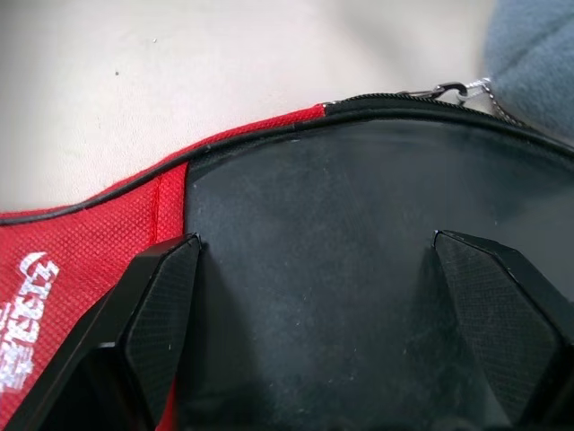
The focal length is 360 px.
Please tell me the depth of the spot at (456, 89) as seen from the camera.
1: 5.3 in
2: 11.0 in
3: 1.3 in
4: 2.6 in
1
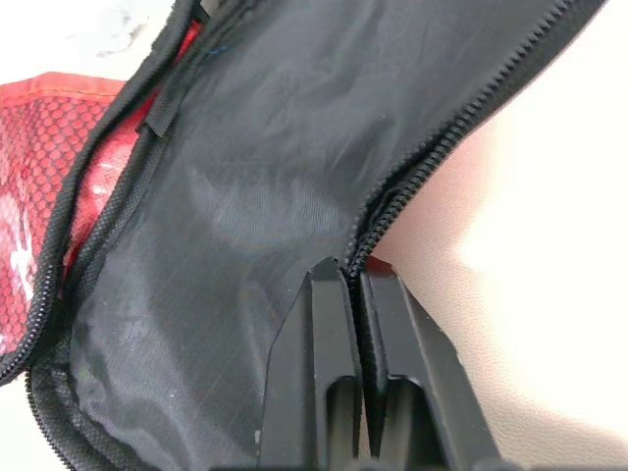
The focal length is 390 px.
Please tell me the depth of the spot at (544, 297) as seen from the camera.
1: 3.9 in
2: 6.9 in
1
